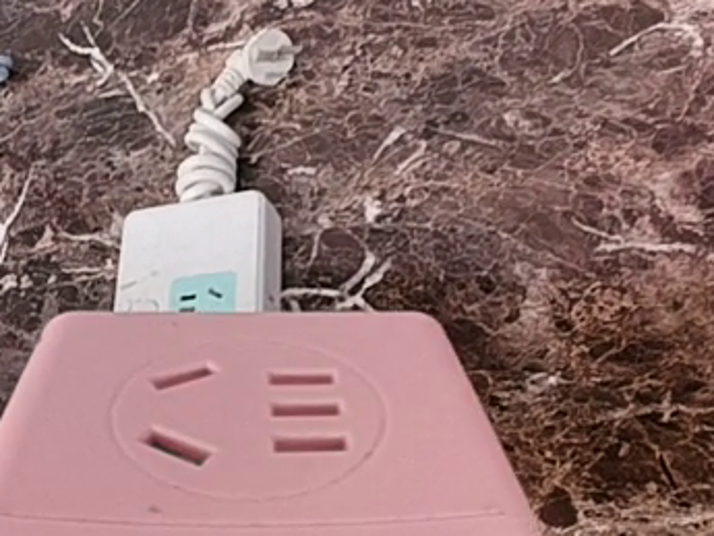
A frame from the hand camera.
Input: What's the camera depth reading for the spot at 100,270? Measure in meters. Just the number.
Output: 0.379
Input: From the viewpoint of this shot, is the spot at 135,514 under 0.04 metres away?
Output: no
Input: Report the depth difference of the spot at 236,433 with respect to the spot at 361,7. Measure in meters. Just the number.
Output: -0.342
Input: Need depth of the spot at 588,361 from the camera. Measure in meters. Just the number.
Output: 0.301
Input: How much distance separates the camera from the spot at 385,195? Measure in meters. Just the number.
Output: 0.358
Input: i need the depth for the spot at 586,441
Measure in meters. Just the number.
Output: 0.287
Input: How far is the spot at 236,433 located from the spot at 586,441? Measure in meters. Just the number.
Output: 0.246
